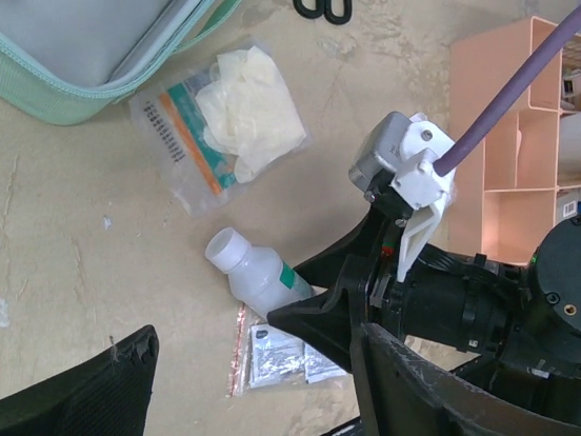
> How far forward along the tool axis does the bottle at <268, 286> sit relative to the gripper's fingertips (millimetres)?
Only counting the approach direction, the bottle at <268, 286> is forward of the fingertip plane by 126 mm.
